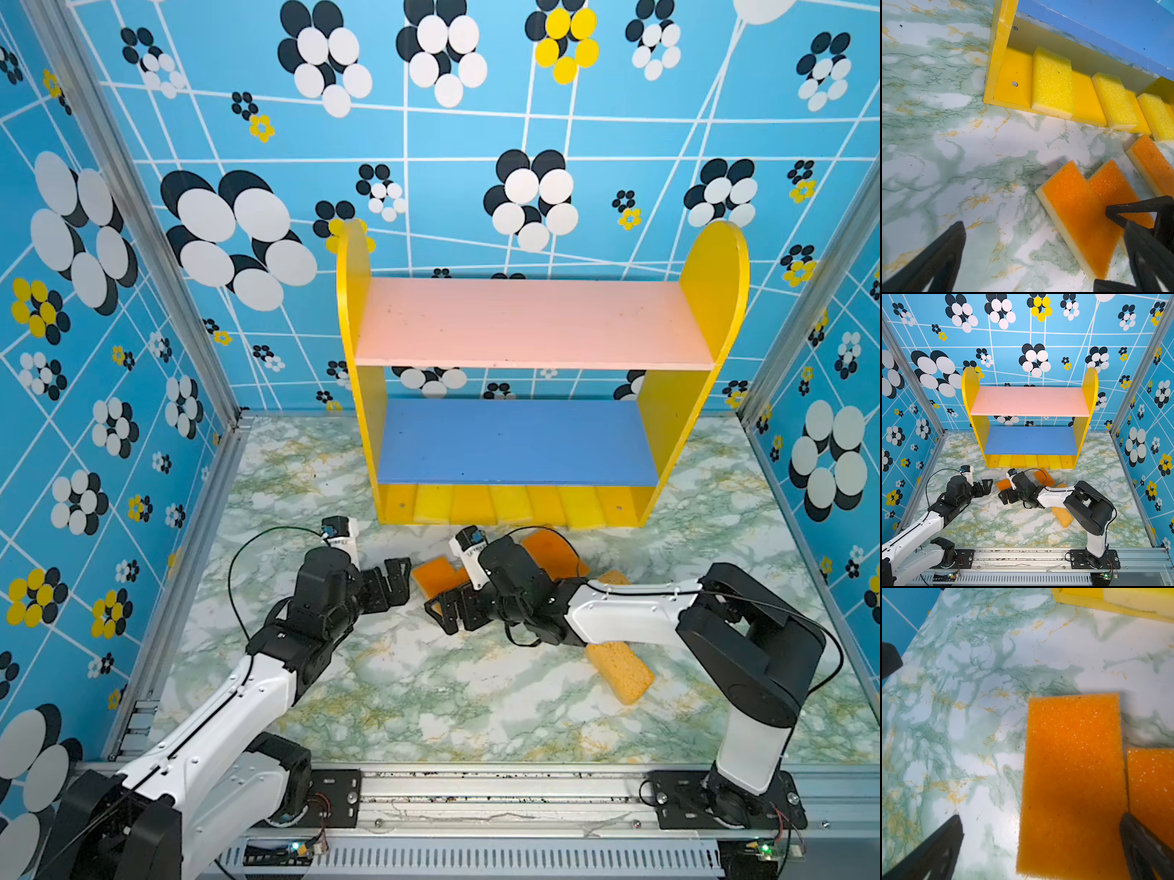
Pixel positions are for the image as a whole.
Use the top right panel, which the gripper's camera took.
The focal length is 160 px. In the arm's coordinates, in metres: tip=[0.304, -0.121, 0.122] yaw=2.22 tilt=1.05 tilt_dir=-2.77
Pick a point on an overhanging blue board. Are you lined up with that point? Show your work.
Overhanging blue board: at (1129, 30)
Going straight down, the gripper lands at: (998, 232)
Offset right in the picture ≈ 0.098 m
Offset up in the picture ≈ 0.198 m
Picture right, in the arm's axes = (cos(yaw), sin(yaw)) = (cos(2.22), sin(2.22)) = (-0.605, 0.797)
Picture up, in the arm's axes = (-sin(yaw), cos(yaw)) = (-0.797, -0.605)
Move = offset right × picture right + offset up × picture up = 0.098 × (-0.605, 0.797) + 0.198 × (-0.797, -0.605) = (-0.217, -0.042) m
Target = tip + move = (0.304, -0.121) + (-0.217, -0.042) = (0.087, -0.163) m
Distance to move = √((-0.217)² + (-0.042)²) = 0.221 m
Lined up (within 0.02 m)? 0.221 ≥ 0.02, so no
